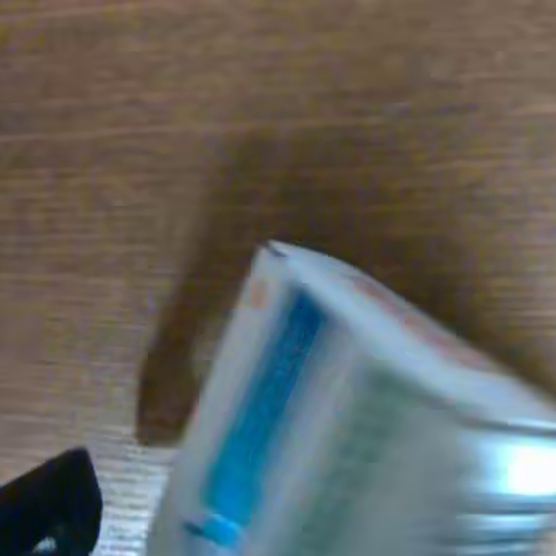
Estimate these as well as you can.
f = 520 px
[request] Where does the box at (354, 434) lie vertically with respect to the gripper's line of approach, according to the wrist camera (cm)? Answer in a sentence.
[reply] Viewed through the wrist-mounted camera, the box at (354, 434) is displaced vertically from the gripper's boresight by 2.0 cm up.
